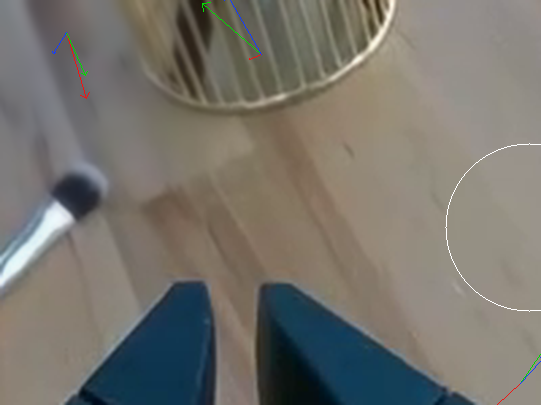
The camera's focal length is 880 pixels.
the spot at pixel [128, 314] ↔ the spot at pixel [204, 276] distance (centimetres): 2.0
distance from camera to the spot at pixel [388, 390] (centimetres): 7.9
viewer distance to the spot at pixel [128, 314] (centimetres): 21.2
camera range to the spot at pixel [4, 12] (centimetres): 30.6
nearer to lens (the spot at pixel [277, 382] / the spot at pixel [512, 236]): spot at pixel [277, 382]
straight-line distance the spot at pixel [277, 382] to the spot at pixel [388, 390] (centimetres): 1.8
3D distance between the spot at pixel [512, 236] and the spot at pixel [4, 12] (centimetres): 19.5
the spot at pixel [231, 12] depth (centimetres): 22.7
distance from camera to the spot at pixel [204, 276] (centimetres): 21.4
